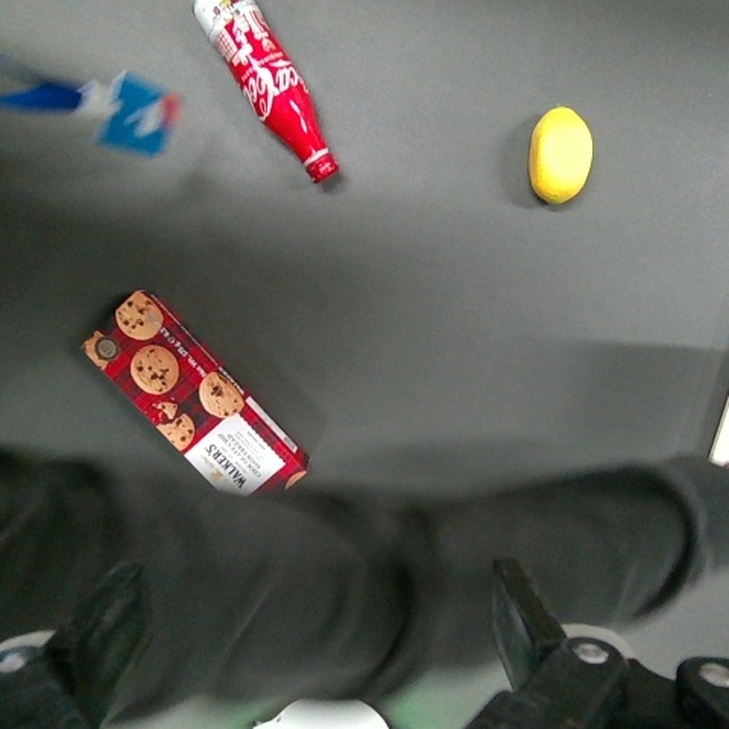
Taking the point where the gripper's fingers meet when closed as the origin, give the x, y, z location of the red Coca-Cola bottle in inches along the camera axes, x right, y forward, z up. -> (-3.3, 11.5, 12.7)
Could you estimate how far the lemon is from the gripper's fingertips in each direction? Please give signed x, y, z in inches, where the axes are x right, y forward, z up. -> (6.9, 12.4, 8.7)
